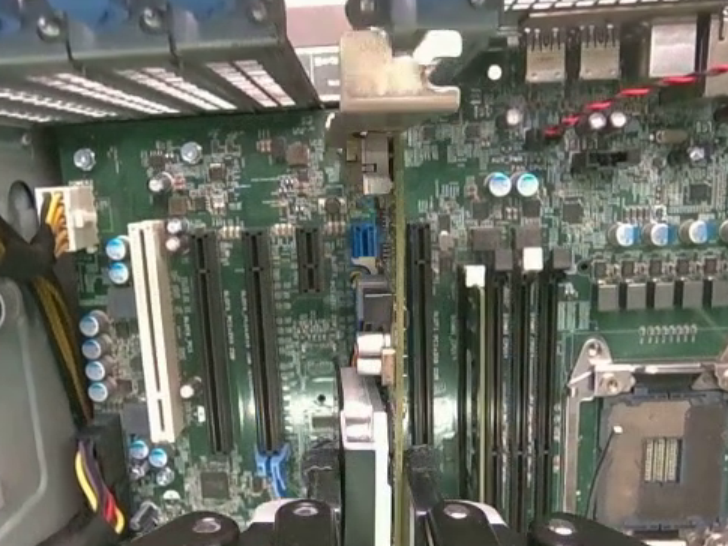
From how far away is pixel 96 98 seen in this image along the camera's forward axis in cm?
16.5

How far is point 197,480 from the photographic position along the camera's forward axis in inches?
9.59

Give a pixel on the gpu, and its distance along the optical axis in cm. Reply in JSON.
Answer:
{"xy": [365, 446], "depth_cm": 13.9}

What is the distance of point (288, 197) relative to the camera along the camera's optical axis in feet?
0.737

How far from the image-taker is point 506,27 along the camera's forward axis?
0.627 ft

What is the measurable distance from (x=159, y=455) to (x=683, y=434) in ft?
0.687

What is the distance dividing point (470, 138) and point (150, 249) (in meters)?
0.124

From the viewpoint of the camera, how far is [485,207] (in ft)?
0.737

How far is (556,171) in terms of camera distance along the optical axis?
223 mm

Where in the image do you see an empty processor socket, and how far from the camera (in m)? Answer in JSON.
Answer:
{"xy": [665, 446], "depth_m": 0.239}

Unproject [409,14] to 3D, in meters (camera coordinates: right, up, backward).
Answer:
(0.008, 0.048, -0.112)

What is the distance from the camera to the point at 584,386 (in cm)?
23.5

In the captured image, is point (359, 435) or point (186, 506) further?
point (186, 506)

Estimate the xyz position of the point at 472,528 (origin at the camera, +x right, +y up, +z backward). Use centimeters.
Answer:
(1.8, -4.3, -9.9)

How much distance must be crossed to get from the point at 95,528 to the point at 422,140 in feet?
0.579

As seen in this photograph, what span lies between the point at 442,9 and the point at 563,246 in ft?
0.401

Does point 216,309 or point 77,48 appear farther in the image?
point 216,309

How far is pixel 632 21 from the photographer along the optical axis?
194 mm

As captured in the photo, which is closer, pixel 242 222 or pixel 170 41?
pixel 170 41
